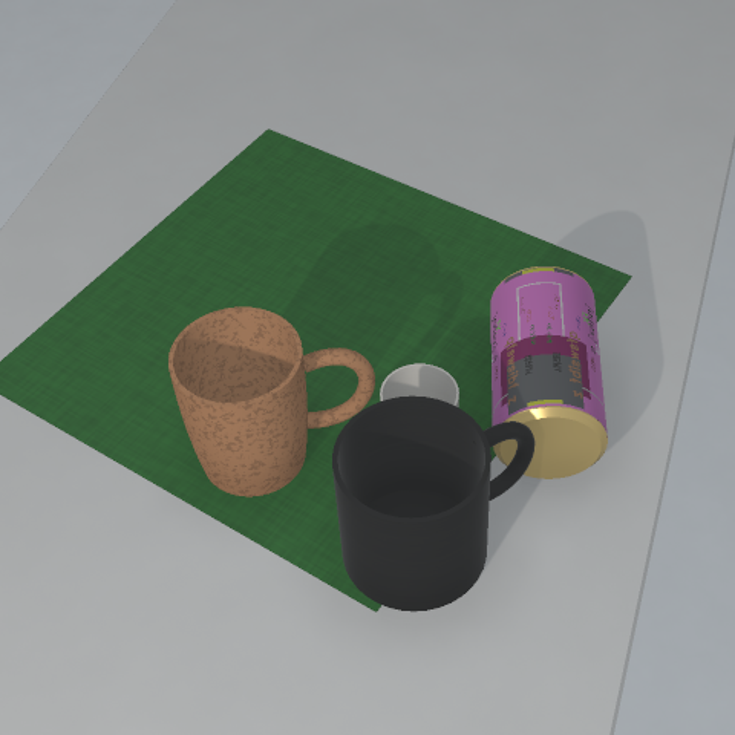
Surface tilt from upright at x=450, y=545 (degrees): 0
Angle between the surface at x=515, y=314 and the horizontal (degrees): 36
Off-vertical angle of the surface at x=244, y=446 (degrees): 2
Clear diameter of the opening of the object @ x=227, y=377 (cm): 7
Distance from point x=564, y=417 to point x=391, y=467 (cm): 10
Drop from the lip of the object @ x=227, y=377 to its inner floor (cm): 9
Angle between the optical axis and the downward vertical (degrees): 42
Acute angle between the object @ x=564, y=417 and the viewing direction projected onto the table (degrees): 6
